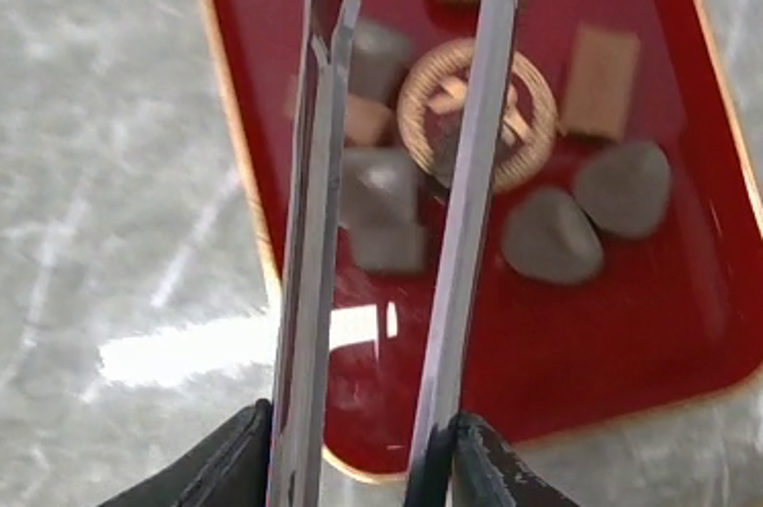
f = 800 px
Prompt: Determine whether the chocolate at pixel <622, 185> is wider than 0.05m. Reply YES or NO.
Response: NO

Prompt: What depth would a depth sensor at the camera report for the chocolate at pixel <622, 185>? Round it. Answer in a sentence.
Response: Its depth is about 0.27m.

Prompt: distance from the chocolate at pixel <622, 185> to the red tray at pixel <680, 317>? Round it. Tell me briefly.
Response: Straight line: 0.05m.

